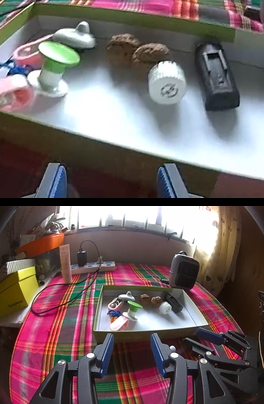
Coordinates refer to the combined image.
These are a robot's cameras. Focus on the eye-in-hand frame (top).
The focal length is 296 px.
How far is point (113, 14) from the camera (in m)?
0.268
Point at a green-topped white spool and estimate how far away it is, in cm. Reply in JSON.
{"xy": [56, 66], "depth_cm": 21.4}
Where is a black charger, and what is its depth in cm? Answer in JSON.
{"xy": [217, 76], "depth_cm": 20.7}
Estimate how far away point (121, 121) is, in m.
0.210
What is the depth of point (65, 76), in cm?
25.0
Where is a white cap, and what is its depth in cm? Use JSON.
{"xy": [166, 83], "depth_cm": 20.4}
